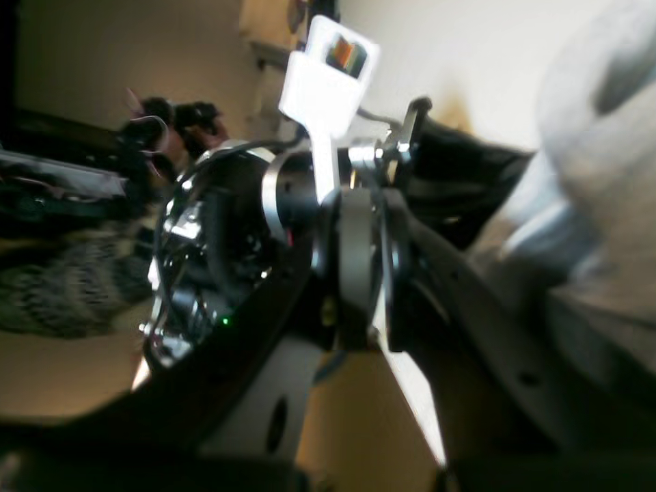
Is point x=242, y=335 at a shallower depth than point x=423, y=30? yep
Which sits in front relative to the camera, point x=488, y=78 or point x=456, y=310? point x=456, y=310
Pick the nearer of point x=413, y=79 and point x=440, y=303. point x=440, y=303
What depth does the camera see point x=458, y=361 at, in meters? 0.069 m
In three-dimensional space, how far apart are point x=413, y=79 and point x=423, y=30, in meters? 0.048 m
